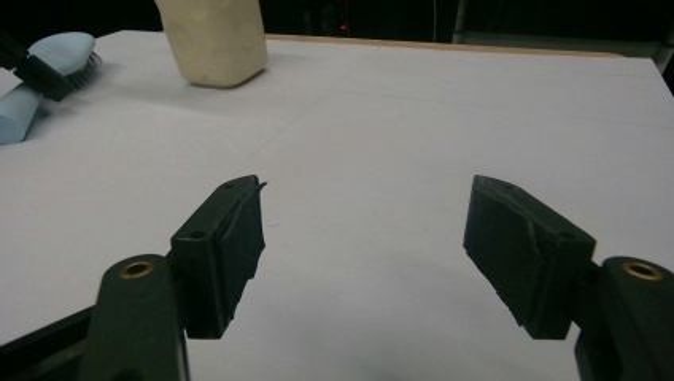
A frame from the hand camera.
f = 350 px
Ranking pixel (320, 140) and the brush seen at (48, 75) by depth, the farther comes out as the brush seen at (48, 75).
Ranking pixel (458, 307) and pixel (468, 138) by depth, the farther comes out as pixel (468, 138).
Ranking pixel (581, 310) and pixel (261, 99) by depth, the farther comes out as pixel (261, 99).
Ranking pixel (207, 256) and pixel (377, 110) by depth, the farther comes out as pixel (377, 110).
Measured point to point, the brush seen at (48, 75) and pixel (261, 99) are 7.8 inches apart.
